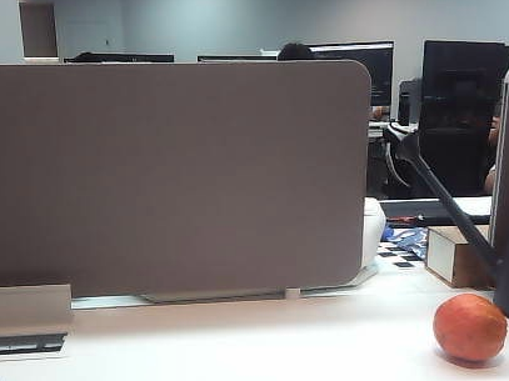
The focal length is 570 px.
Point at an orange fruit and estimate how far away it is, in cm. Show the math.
Position in the image: (470, 326)
Endpoints: (469, 294), (469, 360)
Size in the image = 360 - 294 = 66 px
Actual size ~ 7.4 cm
Distance from the camera = focal length * actual size / size in the image = 570 * 7.4 / 66 = 63.9 cm
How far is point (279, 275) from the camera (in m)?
0.835
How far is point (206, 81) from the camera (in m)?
0.743
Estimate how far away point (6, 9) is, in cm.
237.2
